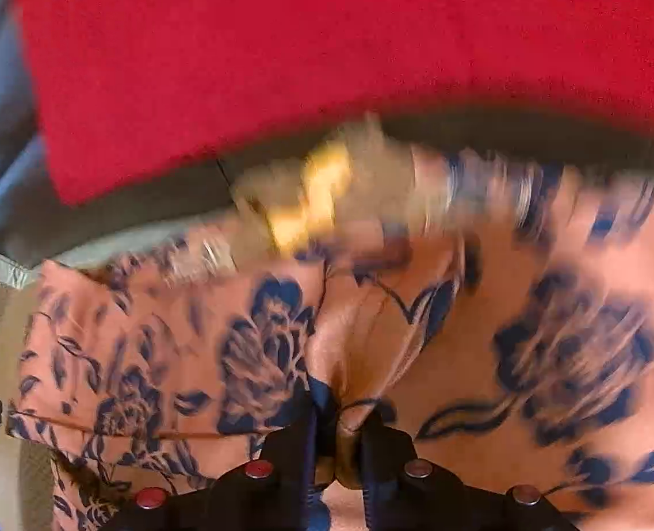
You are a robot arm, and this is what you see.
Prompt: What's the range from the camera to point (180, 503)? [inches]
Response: Close to 2.4 inches.

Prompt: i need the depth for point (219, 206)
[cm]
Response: The depth is 28.5 centimeters.

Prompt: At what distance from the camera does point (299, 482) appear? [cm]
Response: Close to 7.1 centimeters.

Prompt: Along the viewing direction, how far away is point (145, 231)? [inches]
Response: Somewhere near 12.7 inches.

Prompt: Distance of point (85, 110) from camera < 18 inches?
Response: Yes

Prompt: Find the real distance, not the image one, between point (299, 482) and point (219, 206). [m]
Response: About 0.250 meters, straight-line.

